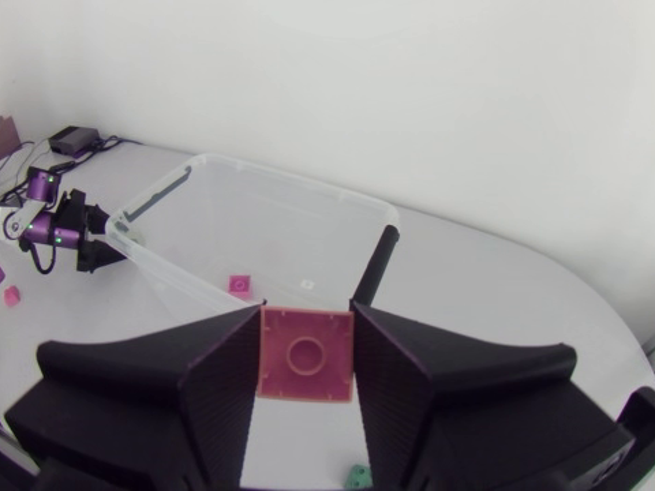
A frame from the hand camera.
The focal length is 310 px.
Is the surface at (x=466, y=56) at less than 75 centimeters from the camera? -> Yes.
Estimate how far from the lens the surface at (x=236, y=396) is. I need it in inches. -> About 2.7 inches.
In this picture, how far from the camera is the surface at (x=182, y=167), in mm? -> About 373 millimeters.
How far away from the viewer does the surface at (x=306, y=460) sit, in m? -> About 0.285 meters.
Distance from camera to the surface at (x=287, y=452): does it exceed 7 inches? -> Yes.
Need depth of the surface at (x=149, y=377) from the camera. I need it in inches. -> About 1.4 inches.
